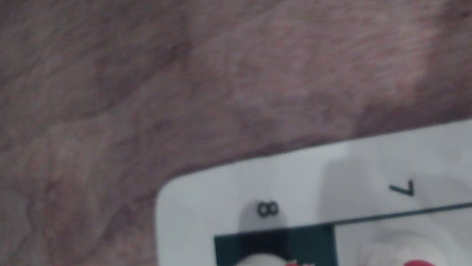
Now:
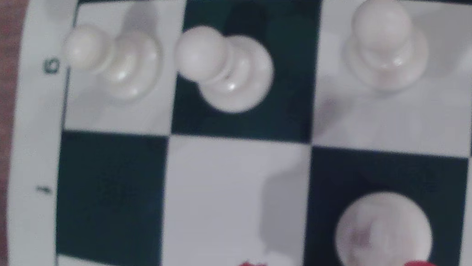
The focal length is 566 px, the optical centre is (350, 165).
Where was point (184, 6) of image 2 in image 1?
out of view
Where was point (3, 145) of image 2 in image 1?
out of view
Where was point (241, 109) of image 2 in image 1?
out of view
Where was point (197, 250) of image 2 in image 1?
out of view
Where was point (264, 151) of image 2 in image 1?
out of view
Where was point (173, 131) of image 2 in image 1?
out of view
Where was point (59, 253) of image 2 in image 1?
out of view
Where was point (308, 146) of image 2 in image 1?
out of view
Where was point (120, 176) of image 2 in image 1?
out of view
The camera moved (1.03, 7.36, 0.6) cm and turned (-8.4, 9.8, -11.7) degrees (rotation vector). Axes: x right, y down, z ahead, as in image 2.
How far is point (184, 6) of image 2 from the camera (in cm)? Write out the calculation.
In image 1: out of view, so can't triangulate
Depth by eye ~ 14.0 cm
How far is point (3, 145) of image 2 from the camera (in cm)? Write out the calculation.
In image 1: out of view, so can't triangulate
Depth by eye ~ 14.8 cm
